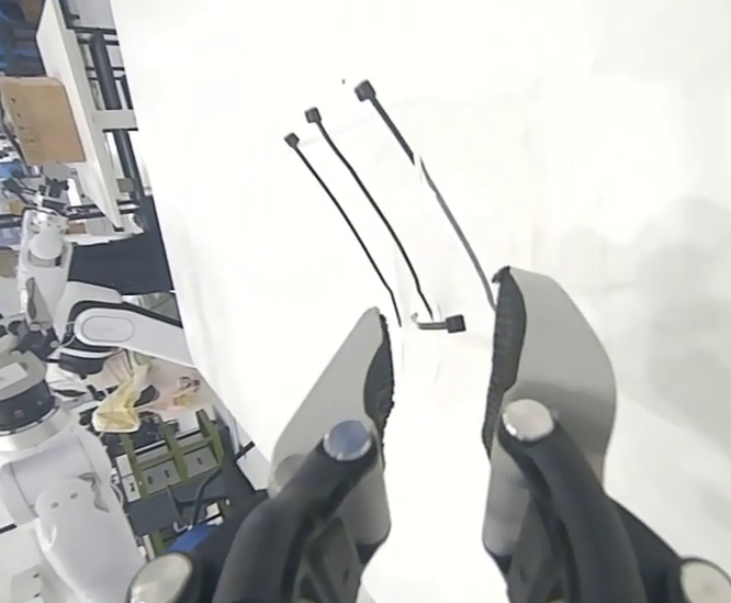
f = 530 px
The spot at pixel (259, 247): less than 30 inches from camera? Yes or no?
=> Yes.
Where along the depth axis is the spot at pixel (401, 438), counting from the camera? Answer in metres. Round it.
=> 0.27 metres.
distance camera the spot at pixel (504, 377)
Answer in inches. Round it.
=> 4 inches.
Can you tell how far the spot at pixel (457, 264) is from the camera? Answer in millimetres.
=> 193 millimetres.
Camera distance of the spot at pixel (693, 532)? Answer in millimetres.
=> 125 millimetres.
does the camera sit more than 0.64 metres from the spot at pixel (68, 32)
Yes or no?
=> Yes.
